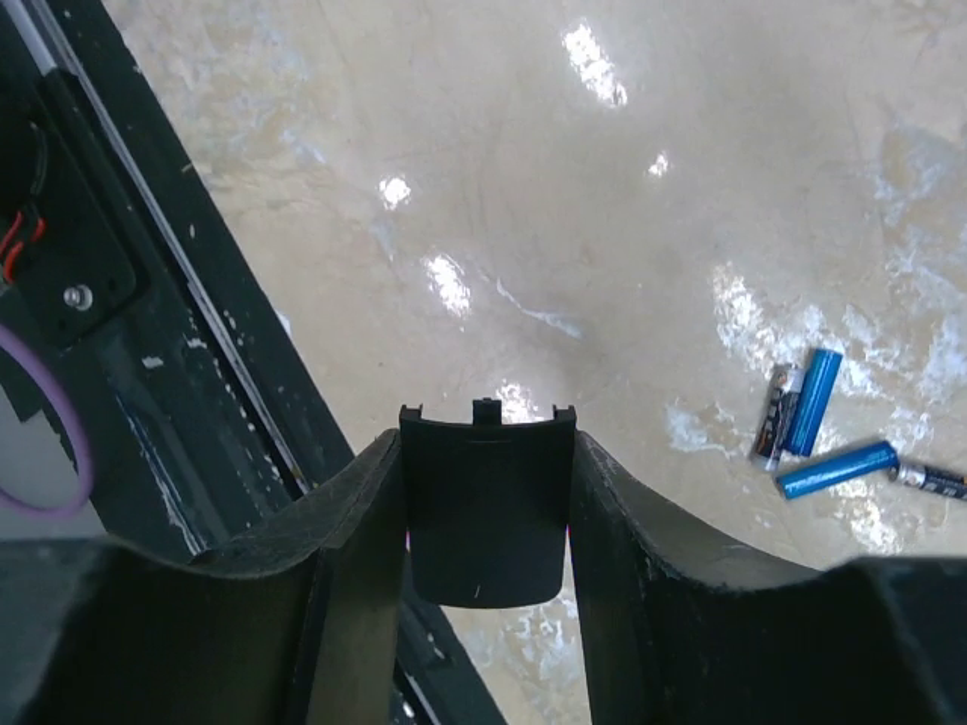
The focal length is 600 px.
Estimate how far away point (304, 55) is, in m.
0.281
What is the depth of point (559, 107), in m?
0.254
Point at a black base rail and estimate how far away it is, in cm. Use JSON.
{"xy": [138, 334], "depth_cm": 31.1}
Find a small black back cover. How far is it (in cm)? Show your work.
Location: (484, 515)
Edges: (488, 397), (488, 607)
Span in the image = 607 − 397 = 210 px
Real span ≈ 5.3 cm
Depth = focal length × real span ÷ span in the image = 600 × 5.3 ÷ 210 = 15.1 cm
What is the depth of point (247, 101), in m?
0.291
